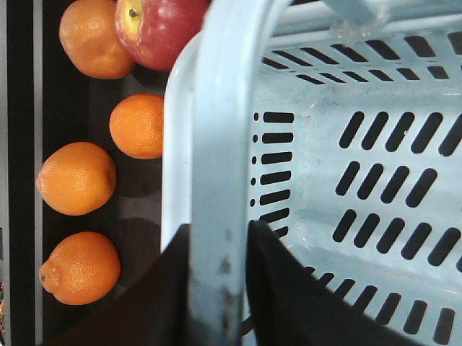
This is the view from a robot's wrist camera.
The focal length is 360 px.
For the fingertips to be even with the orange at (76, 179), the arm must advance 11.4 in.
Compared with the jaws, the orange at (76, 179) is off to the left.
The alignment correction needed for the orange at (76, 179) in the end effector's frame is 6.7 in to the left and 4.3 in down.
